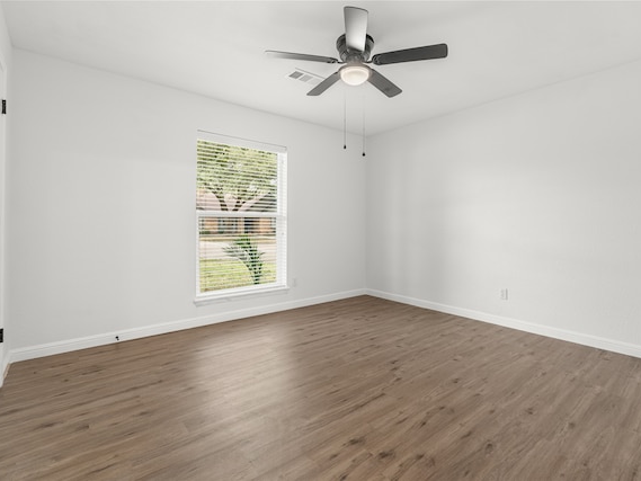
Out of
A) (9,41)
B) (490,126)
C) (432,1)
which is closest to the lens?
(432,1)

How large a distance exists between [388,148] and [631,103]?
3014 mm

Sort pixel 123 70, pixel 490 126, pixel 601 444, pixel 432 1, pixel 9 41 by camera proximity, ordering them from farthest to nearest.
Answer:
pixel 490 126, pixel 123 70, pixel 9 41, pixel 432 1, pixel 601 444

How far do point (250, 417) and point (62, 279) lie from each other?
2.39 metres

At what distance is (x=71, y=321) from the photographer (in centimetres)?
329

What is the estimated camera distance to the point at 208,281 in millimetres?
4240

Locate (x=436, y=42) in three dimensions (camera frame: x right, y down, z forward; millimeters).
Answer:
(989, -1683, 2817)

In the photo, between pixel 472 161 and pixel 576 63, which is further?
pixel 472 161

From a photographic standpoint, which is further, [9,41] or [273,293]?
[273,293]

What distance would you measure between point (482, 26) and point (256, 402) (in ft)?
10.8

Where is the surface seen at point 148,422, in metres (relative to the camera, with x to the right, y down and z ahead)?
(-1.05, 1.12, 2.08)

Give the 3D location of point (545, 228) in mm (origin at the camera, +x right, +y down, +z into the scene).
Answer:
(2535, -138, 3683)

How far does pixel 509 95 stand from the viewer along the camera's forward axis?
390cm

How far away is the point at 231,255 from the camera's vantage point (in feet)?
14.5

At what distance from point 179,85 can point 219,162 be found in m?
0.94

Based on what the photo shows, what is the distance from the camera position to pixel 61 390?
252 cm

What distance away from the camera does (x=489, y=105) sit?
4.14 metres

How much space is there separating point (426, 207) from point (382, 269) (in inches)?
51.3

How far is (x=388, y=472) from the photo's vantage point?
5.33ft

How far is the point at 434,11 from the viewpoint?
242 centimetres

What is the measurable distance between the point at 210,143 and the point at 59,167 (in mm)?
1537

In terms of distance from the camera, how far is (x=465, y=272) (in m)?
4.44
